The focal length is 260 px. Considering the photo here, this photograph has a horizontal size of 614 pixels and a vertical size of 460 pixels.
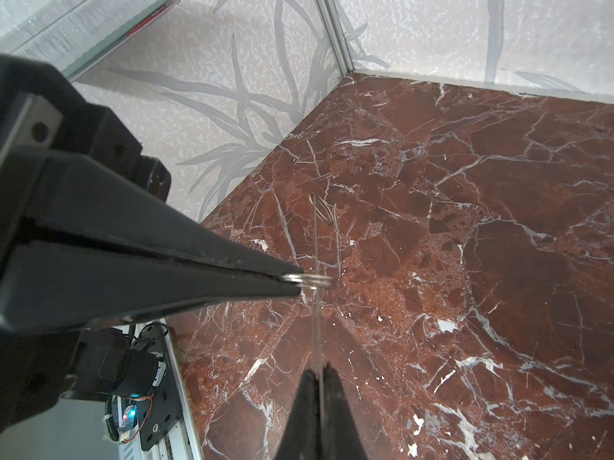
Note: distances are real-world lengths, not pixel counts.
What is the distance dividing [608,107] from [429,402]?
43.7cm

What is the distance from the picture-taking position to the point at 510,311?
27.6 centimetres

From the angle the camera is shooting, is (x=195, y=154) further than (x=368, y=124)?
Yes

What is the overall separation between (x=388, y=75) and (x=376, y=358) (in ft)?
2.02

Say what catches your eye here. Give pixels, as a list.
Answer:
- ring (312,280)

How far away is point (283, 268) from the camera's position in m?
0.10

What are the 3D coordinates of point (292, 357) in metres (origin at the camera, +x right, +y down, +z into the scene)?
(-0.020, 0.170, 0.367)

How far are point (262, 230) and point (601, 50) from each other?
0.58m

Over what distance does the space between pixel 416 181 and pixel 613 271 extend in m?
0.24

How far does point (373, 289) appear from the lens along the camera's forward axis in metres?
0.36

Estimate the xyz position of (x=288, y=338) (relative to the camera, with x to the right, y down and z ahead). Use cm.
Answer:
(-2.7, 15.1, 38.5)

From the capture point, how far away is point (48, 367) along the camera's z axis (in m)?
0.09

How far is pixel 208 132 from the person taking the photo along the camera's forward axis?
2.121 feet

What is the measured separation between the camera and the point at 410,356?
11.77 inches

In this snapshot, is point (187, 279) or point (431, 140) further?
point (431, 140)

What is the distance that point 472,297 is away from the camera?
0.30 metres

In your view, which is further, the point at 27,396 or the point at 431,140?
the point at 431,140

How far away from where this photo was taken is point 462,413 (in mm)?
252
